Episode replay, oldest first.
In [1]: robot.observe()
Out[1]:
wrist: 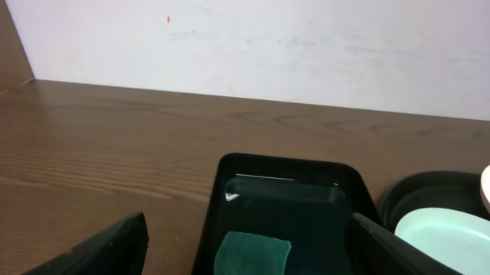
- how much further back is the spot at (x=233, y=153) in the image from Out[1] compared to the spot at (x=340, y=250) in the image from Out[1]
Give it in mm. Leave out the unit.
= 72
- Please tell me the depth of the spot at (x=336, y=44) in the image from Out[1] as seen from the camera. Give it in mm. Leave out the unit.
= 540
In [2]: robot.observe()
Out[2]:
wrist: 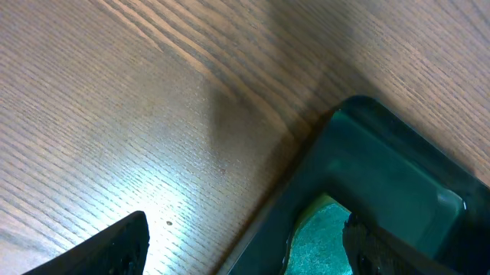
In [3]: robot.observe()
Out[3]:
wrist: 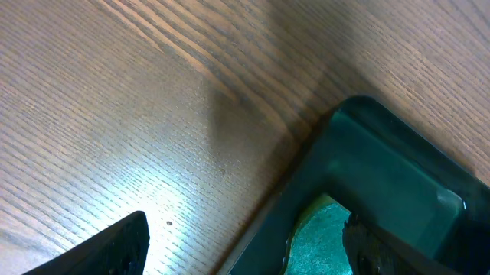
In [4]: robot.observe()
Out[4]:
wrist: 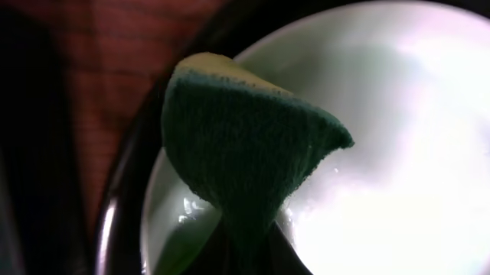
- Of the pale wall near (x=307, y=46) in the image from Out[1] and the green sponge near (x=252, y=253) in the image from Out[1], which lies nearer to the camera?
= green sponge
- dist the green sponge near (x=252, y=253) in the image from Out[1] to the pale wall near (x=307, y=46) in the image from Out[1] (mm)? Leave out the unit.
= 459
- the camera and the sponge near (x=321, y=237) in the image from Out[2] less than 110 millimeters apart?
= No.
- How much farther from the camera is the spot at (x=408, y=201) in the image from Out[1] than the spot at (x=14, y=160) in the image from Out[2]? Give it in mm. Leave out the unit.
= 151
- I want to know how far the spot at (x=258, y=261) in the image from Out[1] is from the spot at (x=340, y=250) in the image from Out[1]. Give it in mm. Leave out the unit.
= 104
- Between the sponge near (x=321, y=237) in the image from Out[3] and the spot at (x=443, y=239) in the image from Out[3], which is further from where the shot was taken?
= spot at (x=443, y=239) in the image from Out[3]
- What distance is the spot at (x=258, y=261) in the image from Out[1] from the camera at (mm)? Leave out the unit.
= 226
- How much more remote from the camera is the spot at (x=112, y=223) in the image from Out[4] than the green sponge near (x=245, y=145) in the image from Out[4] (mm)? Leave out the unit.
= 35
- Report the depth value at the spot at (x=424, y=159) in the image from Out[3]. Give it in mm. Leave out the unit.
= 235
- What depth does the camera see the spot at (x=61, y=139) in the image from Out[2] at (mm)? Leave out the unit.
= 197
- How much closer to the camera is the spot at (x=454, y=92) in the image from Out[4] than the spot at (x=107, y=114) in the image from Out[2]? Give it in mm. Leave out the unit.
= 88
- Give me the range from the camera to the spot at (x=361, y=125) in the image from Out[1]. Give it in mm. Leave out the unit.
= 543
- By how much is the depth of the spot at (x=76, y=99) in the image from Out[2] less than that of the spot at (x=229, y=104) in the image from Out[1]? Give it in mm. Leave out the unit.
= 381
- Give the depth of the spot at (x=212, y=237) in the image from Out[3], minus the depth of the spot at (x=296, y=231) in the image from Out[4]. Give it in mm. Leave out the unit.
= 93
